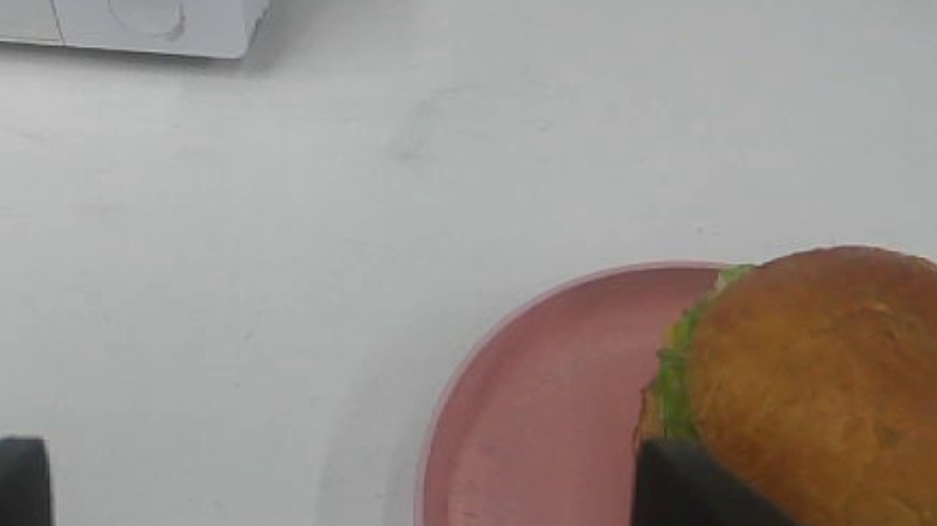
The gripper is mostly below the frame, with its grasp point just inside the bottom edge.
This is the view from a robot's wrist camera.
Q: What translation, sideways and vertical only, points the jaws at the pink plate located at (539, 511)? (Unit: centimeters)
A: 7.3 right, 15.5 down
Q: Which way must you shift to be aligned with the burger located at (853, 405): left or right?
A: right
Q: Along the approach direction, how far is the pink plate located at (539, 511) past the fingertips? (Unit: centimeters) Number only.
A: 21.7
